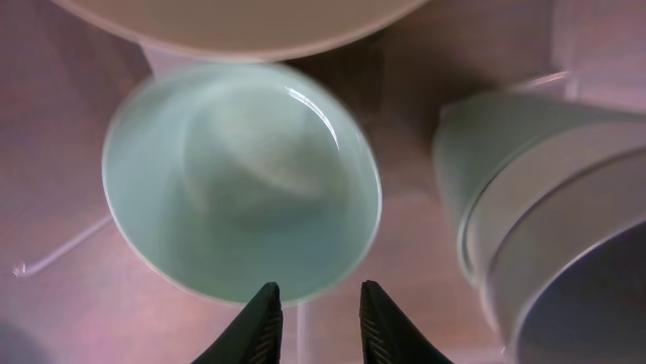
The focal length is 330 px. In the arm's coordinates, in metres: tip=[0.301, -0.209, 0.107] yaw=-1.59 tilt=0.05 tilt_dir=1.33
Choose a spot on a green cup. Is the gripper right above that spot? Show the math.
Green cup: pixel (240, 177)
Spot straight below the gripper: (331, 161)
Gap right in the image ~ -0.055 m
Gap up in the image ~ -0.011 m
Image right, in the arm's axes = (cos(yaw), sin(yaw)) = (cos(-1.59), sin(-1.59)) = (-0.019, -1.000)
Image up, in the arm's axes = (-sin(yaw), cos(yaw)) = (1.000, -0.019)
Move = gap right * image right + gap up * image up = -0.055 * (-0.019, -1.000) + (-0.011) * (1.000, -0.019) = (-0.010, 0.055) m
New position = tip + move = (0.301, -0.209) + (-0.010, 0.055) = (0.291, -0.154) m
Length of the move = sqrt((-0.010)**2 + 0.055**2) = 0.056 m
Lined up (within 0.02 m)? 0.056 >= 0.02, so no
